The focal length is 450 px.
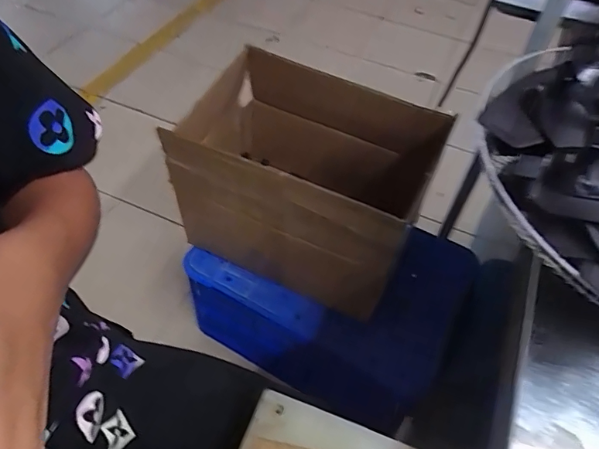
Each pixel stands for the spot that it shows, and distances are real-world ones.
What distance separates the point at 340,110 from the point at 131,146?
87.4cm

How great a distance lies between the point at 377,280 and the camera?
2.712ft

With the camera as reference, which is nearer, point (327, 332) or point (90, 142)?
point (90, 142)

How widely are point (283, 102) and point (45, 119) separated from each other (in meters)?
0.715

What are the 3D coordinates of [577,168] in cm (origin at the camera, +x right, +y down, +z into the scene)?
(23.9, -4.9, 39.1)

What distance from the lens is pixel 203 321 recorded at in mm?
1143

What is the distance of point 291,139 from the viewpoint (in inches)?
42.30

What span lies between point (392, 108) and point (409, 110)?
0.030 m

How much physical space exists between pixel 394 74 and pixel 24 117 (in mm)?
1854

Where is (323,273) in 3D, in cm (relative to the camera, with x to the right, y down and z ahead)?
(4.5, 9.5, 87.1)

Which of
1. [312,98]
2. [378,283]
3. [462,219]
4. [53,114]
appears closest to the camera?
[53,114]

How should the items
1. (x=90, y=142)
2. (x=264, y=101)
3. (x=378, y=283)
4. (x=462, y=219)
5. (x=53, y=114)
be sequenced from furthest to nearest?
(x=462, y=219) → (x=264, y=101) → (x=378, y=283) → (x=90, y=142) → (x=53, y=114)

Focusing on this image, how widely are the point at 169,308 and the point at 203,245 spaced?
0.745 feet

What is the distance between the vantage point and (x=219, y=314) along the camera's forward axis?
109.0 centimetres

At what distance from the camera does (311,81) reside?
891 mm

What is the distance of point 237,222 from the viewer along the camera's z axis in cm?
86.4

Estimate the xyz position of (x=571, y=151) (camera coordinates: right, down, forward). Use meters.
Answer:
(0.241, -0.064, 0.402)

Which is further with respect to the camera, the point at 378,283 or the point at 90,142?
the point at 378,283

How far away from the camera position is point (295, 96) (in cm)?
95.8

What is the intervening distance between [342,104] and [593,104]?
0.534 meters

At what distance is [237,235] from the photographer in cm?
89.9

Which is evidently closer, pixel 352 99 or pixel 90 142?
pixel 90 142

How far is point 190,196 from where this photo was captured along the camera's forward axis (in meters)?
0.870
